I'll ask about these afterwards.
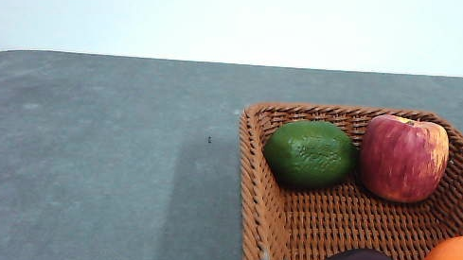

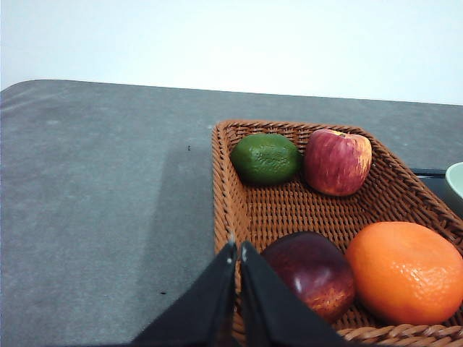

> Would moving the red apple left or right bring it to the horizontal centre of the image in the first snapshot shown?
left
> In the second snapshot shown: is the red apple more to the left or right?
right
